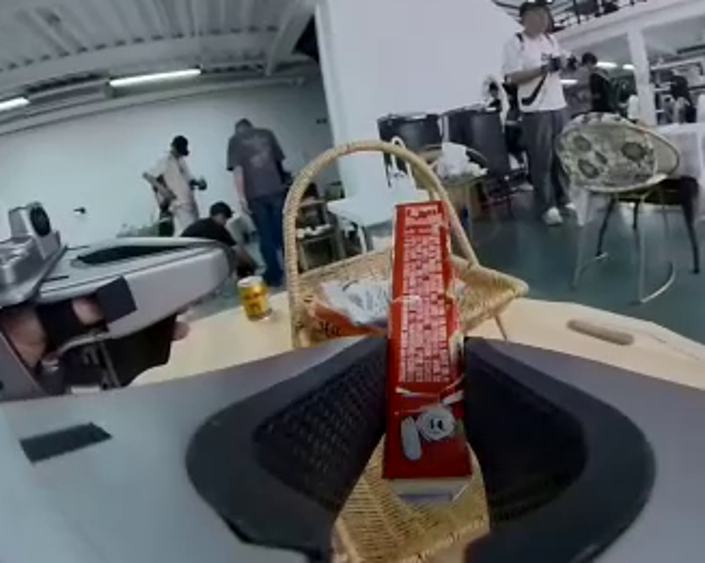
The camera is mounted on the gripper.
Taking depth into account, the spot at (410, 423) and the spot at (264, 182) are 3.07 meters apart.
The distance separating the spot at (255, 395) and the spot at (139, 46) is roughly 4.63 meters.
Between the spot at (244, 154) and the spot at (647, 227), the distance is 3.23 meters.
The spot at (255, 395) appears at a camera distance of 0.08 meters.
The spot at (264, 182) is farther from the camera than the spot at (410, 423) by 2.81 meters.
